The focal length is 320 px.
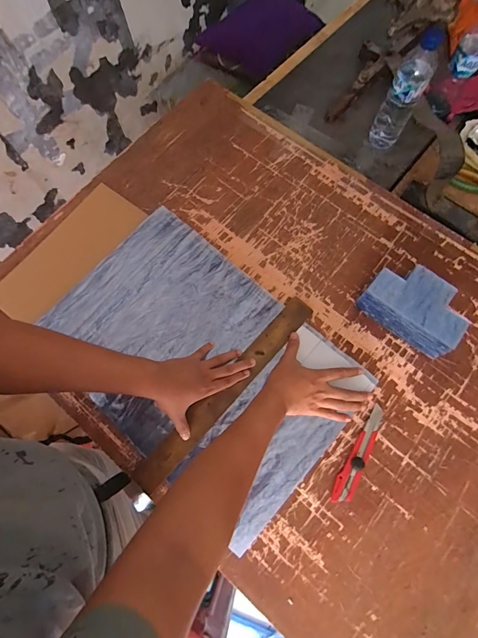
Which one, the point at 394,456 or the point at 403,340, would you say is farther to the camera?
the point at 403,340

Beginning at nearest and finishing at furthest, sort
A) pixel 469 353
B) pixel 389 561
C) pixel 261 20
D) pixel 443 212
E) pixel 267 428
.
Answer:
pixel 267 428 < pixel 389 561 < pixel 469 353 < pixel 443 212 < pixel 261 20

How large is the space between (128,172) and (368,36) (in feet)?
2.543

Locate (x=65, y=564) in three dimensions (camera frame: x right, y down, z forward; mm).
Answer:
(-172, 243, 320)

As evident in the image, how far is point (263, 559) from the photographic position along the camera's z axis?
52.0 cm

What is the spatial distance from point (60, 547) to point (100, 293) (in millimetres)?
452

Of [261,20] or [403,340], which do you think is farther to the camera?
[261,20]

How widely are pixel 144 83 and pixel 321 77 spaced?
0.608 metres

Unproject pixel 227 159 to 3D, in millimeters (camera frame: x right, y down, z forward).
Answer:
(-27, -373, 754)

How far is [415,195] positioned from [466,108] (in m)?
0.289

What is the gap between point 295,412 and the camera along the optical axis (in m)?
0.542

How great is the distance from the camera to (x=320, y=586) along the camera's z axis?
506 mm

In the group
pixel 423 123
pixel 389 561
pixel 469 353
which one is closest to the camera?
pixel 389 561

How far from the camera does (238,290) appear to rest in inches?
25.75

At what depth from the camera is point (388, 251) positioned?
67.7 cm

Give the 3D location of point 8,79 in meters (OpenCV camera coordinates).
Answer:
(-0.577, -0.600, 0.808)

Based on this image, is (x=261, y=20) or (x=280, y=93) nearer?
(x=280, y=93)

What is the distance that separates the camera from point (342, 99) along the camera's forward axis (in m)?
0.788

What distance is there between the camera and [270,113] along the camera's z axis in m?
0.826

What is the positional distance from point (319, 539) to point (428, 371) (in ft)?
1.150

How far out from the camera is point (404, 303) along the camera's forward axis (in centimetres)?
57.2

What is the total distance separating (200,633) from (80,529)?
663 millimetres

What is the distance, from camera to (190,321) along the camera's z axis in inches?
25.04
